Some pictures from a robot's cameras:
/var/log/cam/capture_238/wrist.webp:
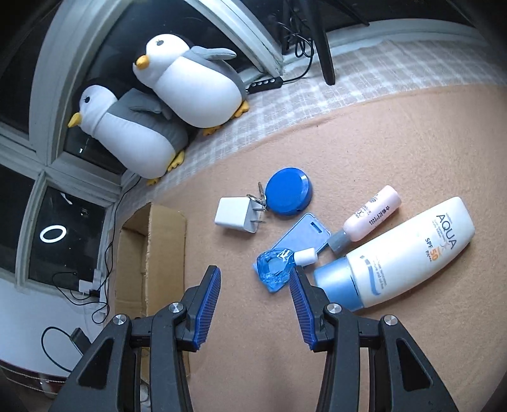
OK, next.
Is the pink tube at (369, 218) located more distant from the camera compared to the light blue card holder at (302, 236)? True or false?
false
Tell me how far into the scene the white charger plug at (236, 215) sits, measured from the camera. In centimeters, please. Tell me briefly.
That's 20.8 centimeters.
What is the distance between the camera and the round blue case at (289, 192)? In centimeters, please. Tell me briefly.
Around 19.1 centimeters.
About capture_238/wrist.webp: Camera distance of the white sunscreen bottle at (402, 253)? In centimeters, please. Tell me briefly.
Maybe 10.5 centimeters.
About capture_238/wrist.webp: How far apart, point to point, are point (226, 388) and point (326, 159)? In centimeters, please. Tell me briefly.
29.5 centimeters or so.
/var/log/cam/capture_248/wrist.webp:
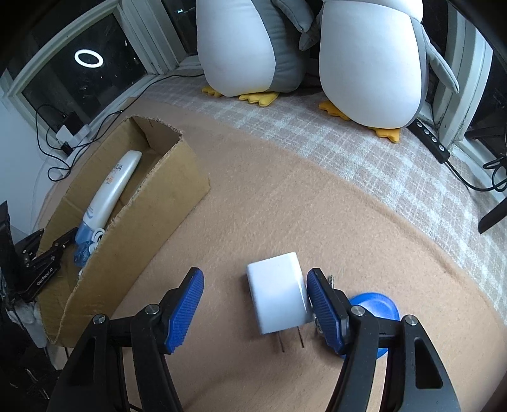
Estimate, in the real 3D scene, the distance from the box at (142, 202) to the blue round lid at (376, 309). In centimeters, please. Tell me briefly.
Close to 17.5 centimeters.
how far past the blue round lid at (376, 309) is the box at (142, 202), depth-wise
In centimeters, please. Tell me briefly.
Something like 2.2 centimeters.
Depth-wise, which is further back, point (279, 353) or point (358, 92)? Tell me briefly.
Looks like point (358, 92).
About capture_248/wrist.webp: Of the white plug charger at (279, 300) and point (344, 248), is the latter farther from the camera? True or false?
true
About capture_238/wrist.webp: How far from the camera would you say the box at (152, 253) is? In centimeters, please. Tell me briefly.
About 22.5 centimeters.
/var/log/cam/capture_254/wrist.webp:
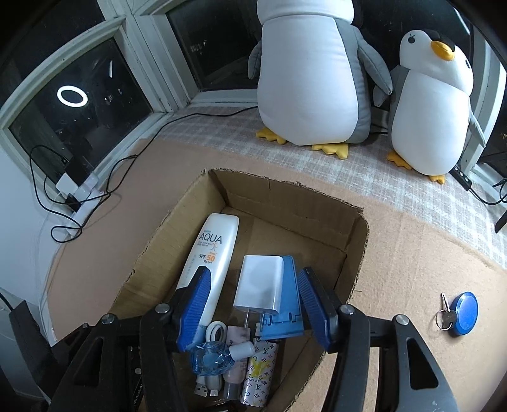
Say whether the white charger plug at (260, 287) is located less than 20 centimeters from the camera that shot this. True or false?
true
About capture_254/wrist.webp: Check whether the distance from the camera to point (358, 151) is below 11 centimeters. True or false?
false
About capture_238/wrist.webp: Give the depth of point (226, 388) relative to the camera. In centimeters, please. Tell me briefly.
It's about 17.7 centimeters away.
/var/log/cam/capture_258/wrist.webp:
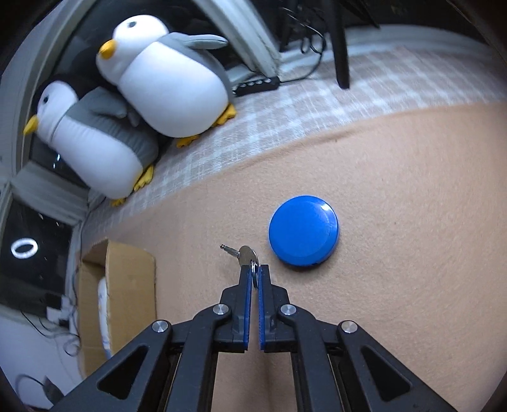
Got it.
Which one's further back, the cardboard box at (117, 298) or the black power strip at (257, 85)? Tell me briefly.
The black power strip is further away.
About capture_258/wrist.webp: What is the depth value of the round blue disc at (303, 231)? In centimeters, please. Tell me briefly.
Its depth is about 12.8 centimeters.
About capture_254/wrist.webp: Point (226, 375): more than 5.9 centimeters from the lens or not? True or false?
true
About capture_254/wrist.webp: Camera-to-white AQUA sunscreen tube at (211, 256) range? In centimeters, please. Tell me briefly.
That's 17.9 centimeters.
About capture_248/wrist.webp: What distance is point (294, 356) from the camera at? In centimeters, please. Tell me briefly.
The camera is 11.1 centimeters from point (294, 356).
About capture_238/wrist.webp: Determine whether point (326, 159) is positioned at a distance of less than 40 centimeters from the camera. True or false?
true
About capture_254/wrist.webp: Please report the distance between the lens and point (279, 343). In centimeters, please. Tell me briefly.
Point (279, 343) sits about 14.4 centimeters away.
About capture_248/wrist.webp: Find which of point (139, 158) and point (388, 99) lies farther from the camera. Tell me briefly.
The more distant is point (139, 158).
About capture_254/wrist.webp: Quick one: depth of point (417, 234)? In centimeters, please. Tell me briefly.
Close to 17.0 centimeters.
